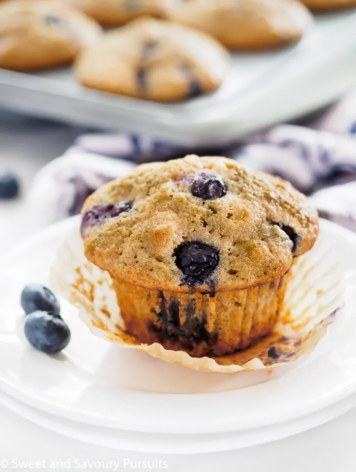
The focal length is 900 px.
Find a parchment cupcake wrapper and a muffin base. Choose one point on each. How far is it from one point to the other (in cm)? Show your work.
Parchment cupcake wrapper: at (268, 352), depth ≈ 29.8 cm
Muffin base: at (201, 316), depth ≈ 29.8 cm
Difference across the image ≈ 2.5 cm
Depth difference = 29.8 - 29.8 = 0.0 cm
Straight-line distance = √(difference across the image² + depth difference²) = √(2.5² + 0.0²) = 2.5 cm
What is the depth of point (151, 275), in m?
0.283
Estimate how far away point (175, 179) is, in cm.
30.4
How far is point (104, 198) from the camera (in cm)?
31.0
